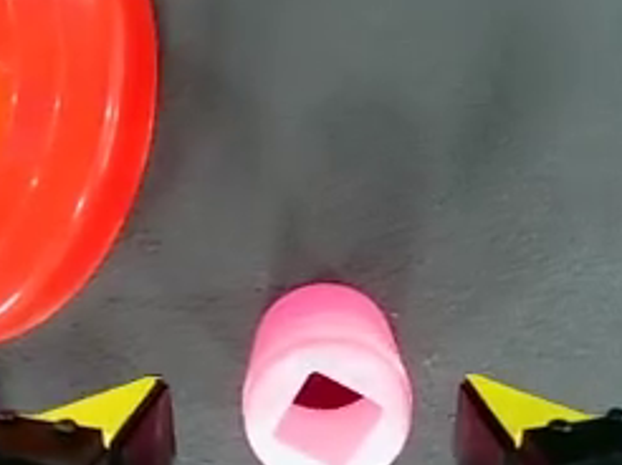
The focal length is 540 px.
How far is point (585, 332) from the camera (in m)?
0.156
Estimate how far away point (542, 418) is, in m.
0.083
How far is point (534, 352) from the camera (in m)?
0.155
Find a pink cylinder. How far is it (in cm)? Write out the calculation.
Pixel: (324, 387)
Edge pixels: (246, 386), (408, 386)
Span in the image = 408 - 246 = 162 px
True span ≈ 3.1 cm
Distance = focal length · true span / span in the image = 540 · 3.1 / 162 = 10.3 cm
